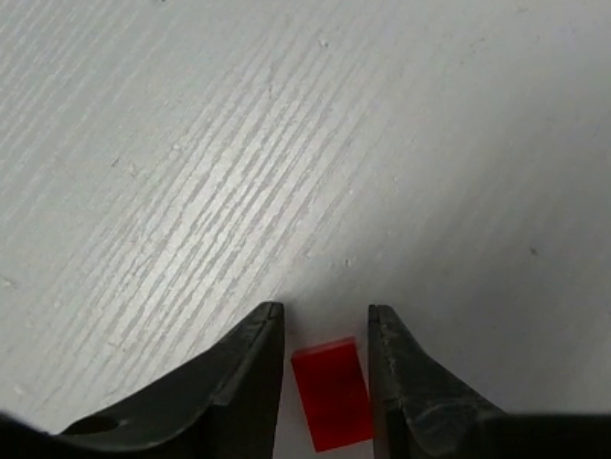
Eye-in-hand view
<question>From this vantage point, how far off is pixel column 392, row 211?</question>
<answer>approximately 14.9 cm</answer>
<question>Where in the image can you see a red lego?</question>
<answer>column 332, row 394</answer>
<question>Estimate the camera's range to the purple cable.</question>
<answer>I can't see the purple cable here.</answer>
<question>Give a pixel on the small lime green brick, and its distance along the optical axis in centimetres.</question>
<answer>I'd need a view that shows the small lime green brick, and this one doesn't.</answer>
